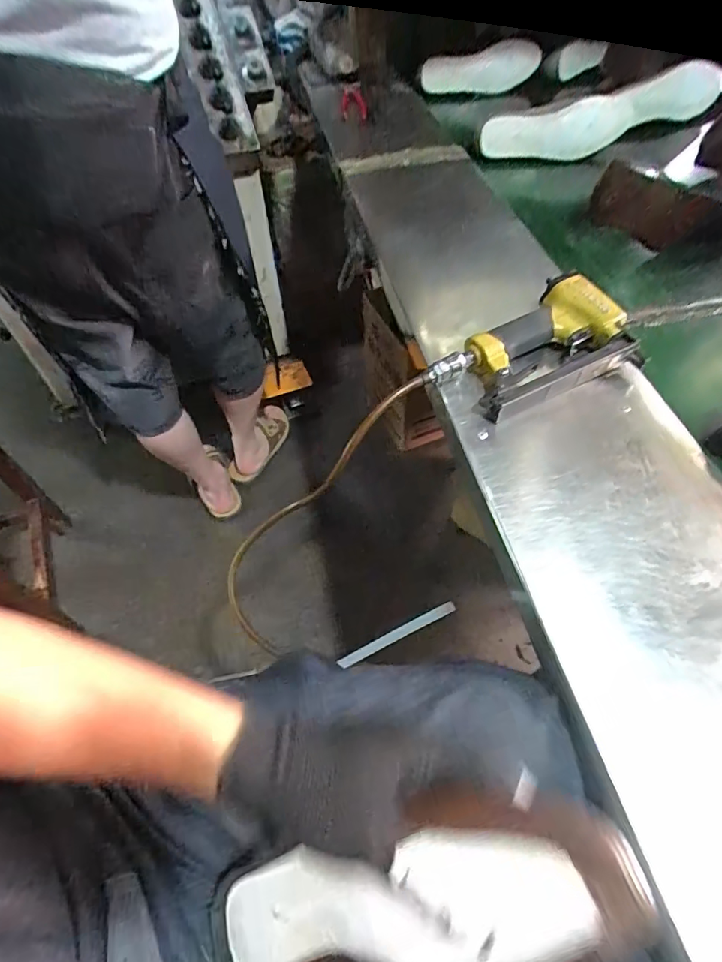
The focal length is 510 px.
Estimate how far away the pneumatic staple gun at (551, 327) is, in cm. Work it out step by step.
Opposite edges: (477, 375), (619, 305)
Physical size ≈ 17.4 cm
Size in the image = √((619 − 477)² + (375 − 305)²) = 158 px
Depth = focal length × physical size / size in the image = 510 × 17.4 / 158 = 56.2 cm
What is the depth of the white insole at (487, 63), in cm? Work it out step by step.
Opposite edges: (419, 87), (542, 57)
Physical size ≈ 29.7 cm
Size in the image = √((542 − 419)² + (87 − 57)²) = 127 px
Depth = focal length × physical size / size in the image = 510 × 29.7 / 127 = 119.3 cm
